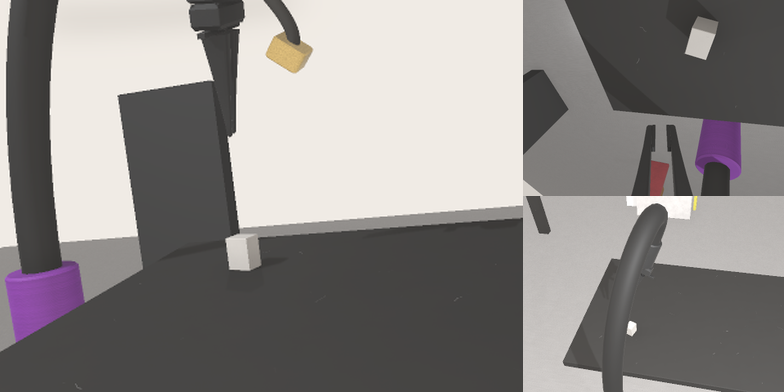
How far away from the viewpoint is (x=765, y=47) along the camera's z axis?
0.211m

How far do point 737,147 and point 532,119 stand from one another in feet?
5.175

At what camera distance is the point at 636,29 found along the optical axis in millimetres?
254

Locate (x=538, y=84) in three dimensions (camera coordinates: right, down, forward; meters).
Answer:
(-0.920, -0.110, 1.499)

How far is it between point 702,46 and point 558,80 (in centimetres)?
160.7

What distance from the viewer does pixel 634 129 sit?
163.8 cm

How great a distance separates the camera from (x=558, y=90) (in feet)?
5.406

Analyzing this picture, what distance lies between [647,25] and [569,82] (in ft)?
4.750

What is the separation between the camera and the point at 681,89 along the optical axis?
0.293m

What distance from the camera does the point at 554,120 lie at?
64.84 inches

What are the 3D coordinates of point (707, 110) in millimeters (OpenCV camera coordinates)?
(91, 21, 301)

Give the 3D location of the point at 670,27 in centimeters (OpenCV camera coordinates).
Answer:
(2.3, -9.1, 23.5)

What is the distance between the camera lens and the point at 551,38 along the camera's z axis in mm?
1282

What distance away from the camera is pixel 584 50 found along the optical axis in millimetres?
1253

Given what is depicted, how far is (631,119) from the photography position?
156.4 cm
